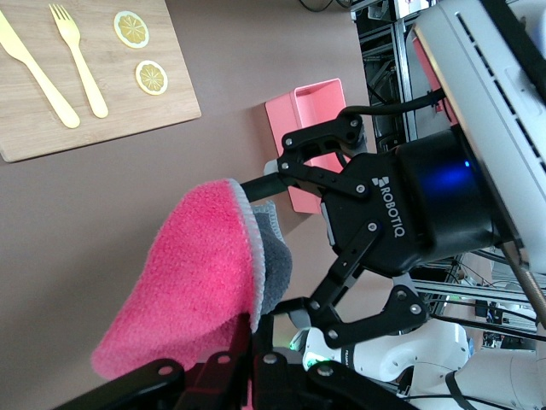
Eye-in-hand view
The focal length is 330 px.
> depth of the cloth at (183, 290)
Roughly 16.1cm from the viewpoint.
> depth of the spot at pixel (525, 87)
Roughly 16.9cm from the viewpoint.
> depth of the spot at pixel (178, 394)
Roughly 10.8cm from the viewpoint.
> depth of the spot at pixel (333, 73)
Roughly 110.1cm from the viewpoint.
> depth of the spot at pixel (467, 366)
Roughly 55.8cm from the viewpoint.
> depth of the spot at pixel (154, 333)
Roughly 15.6cm from the viewpoint.
